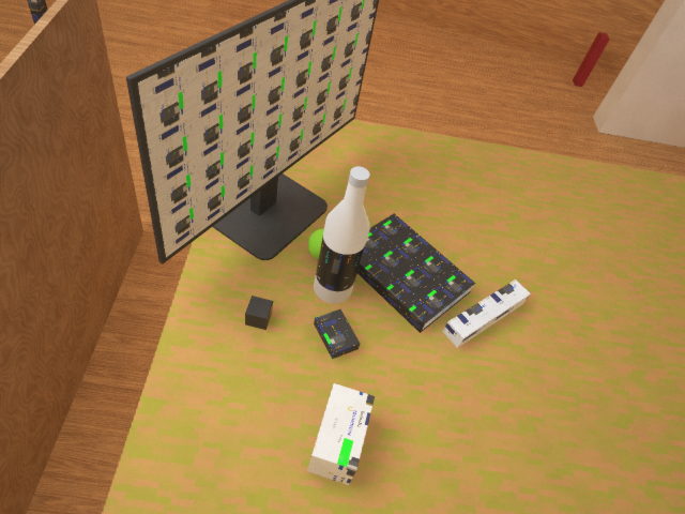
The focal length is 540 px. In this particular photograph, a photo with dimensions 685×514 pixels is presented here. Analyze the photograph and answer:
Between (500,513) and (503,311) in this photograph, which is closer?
(500,513)

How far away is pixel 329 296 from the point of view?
1010 mm

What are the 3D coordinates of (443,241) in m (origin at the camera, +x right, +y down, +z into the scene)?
(0.221, -0.034, 1.174)

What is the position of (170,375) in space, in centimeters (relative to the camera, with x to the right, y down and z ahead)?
(-28.4, 19.6, 88.8)

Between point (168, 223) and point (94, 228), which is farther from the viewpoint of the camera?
point (94, 228)

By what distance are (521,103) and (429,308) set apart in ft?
6.664

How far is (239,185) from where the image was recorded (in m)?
0.968

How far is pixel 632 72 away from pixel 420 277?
198.7 centimetres

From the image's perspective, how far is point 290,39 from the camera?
0.851 meters

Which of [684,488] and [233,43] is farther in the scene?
[684,488]

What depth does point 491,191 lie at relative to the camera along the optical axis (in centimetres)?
130.5

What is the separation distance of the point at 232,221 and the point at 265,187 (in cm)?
10.0

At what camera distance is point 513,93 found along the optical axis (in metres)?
2.741

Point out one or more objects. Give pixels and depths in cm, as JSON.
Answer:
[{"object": "book", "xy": [411, 273], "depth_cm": 106.3}, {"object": "monitor", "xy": [247, 122], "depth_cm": 88.0}, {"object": "box", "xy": [336, 333], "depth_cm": 96.0}, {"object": "bottle", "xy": [344, 242], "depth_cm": 88.9}]

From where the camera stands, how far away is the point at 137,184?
6.427 ft

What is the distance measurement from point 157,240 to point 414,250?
50.8 cm

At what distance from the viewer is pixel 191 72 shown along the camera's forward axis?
27.79 inches

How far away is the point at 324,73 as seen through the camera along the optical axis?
100.3cm
